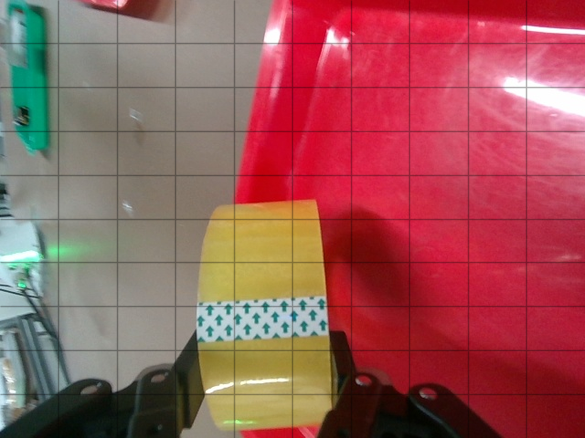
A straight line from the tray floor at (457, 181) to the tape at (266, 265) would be ten centimetres long.
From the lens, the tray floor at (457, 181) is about seventeen centimetres away.
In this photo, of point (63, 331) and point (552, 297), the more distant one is point (63, 331).
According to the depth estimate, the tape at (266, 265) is thirteen centimetres from the camera.
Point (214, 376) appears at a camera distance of thirteen centimetres.
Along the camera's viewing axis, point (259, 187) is twenty-four centimetres out.
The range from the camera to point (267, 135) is twenty-three centimetres.
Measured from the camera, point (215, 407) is thirteen centimetres away.
